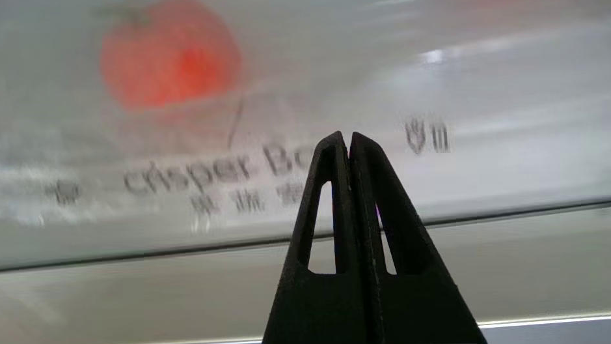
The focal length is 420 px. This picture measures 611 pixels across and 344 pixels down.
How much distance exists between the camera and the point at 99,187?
26.1 cm

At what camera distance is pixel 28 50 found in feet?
0.691

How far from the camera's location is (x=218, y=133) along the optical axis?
0.755 feet

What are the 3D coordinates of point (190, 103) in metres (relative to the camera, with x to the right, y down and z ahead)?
(-0.060, -0.036, 0.220)

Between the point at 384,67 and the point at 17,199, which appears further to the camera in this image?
the point at 17,199

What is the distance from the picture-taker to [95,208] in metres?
0.271

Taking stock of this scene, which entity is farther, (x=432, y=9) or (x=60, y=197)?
(x=60, y=197)

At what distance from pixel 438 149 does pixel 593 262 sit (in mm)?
96

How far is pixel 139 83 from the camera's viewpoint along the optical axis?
215 millimetres

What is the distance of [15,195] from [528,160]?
0.306 meters

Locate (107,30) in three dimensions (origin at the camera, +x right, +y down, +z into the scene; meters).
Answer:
(-0.095, -0.067, 0.199)

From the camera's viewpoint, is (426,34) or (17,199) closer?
(426,34)

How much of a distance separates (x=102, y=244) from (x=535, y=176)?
275 millimetres

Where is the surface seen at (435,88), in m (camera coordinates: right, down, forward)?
(0.062, -0.040, 0.199)

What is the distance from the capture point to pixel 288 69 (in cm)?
20.0

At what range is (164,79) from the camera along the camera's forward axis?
0.212m

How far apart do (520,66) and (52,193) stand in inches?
10.80

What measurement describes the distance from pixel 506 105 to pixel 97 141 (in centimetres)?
22.2

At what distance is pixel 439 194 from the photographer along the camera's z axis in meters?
0.237

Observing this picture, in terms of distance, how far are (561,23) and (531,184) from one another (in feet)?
0.293

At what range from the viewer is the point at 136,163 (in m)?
0.248
